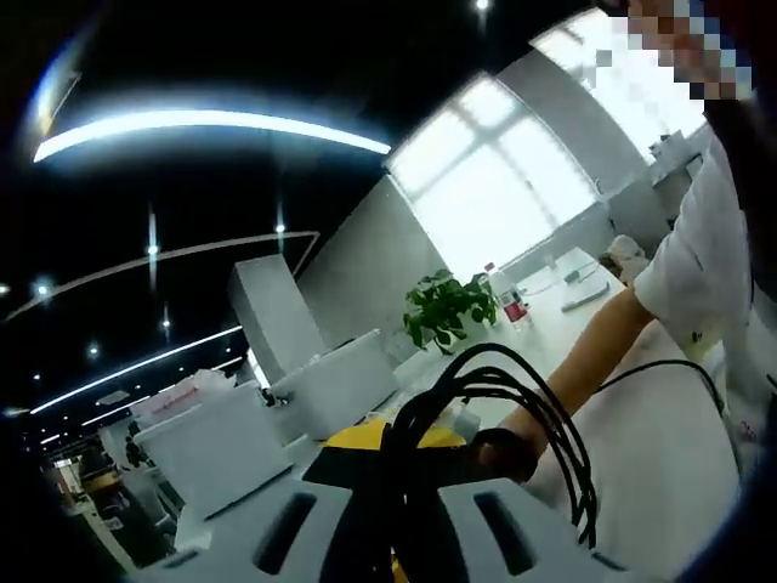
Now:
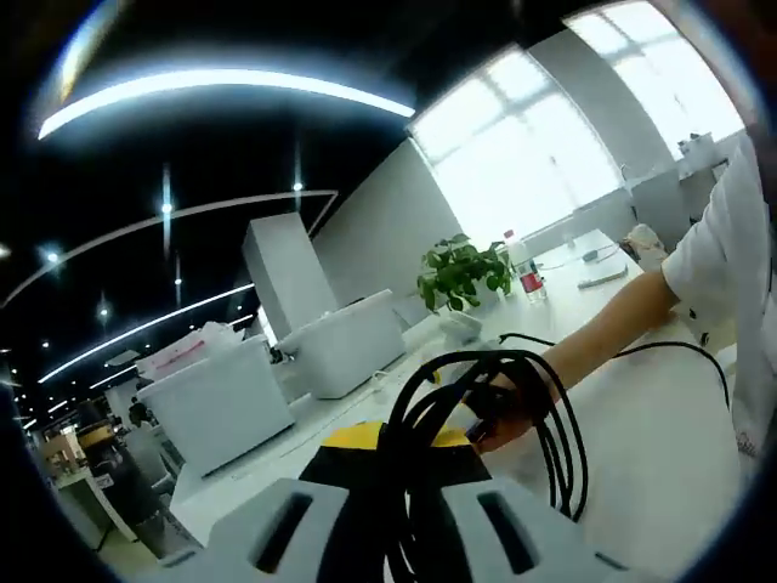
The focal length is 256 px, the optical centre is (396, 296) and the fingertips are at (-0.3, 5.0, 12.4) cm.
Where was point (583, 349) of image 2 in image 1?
[572, 373]
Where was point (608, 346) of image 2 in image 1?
[596, 369]
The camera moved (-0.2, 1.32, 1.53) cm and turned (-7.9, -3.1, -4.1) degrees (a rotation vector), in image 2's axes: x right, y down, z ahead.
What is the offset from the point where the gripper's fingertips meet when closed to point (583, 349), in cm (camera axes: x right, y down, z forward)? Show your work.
Match in image 1: (572, 373)
Lens distortion: too large to triangulate
Depth ≈ 20.0 cm
Right of the camera ≈ 18.4 cm
Down from the camera ≈ 5.3 cm
Offset = (right, down, depth) − fingertips = (18.4, 5.3, 20.0) − (-0.3, 5.0, 12.4) = (18.7, 0.3, 7.6) cm
Between the fingers? no
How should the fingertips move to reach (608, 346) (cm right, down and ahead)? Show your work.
Match in image 1: (596, 369)
Lens distortion: too large to triangulate
Depth ≈ 18.8 cm
Right of the camera ≈ 21.3 cm
Down from the camera ≈ 5.1 cm
Offset = (right, down, depth) − fingertips = (21.3, 5.1, 18.8) − (-0.3, 5.0, 12.4) = (21.6, 0.1, 6.4) cm
Between the fingers? no
